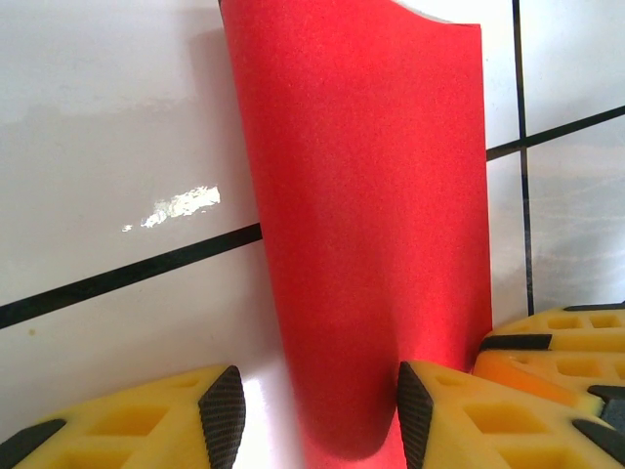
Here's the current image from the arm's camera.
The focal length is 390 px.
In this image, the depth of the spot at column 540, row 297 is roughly 16 centimetres.
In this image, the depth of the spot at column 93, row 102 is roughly 7 centimetres.
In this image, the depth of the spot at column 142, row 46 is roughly 7 centimetres.
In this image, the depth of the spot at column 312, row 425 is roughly 10 centimetres.
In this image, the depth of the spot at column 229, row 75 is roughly 8 centimetres.
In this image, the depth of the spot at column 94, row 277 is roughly 7 centimetres.
